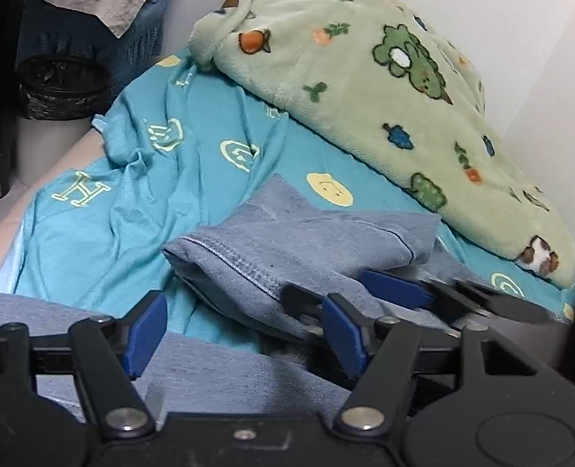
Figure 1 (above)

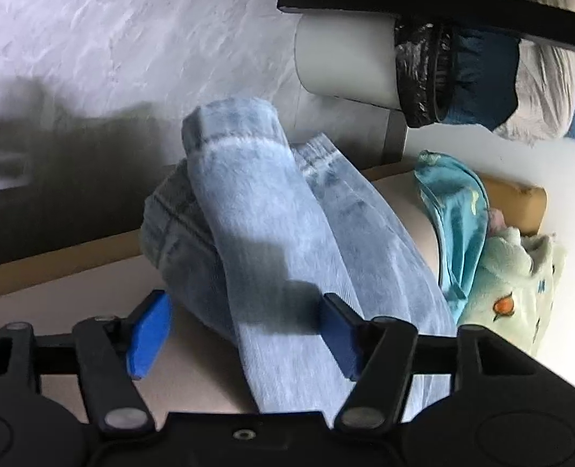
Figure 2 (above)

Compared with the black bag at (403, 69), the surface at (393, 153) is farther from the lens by 0.700m.
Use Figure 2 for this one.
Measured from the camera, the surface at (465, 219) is 0.525m away.
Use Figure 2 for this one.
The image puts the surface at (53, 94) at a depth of 0.346m.
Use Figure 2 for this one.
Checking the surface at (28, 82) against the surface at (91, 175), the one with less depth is the surface at (28, 82).
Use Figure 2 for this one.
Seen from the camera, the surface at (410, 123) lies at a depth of 0.663m.
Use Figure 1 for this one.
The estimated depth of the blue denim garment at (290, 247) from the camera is 0.283m.
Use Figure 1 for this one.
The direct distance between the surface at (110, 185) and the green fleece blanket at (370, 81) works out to 0.479m.
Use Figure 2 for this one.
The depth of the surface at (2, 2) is 0.257m.
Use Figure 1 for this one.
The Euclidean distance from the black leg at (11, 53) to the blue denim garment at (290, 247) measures 0.645m.
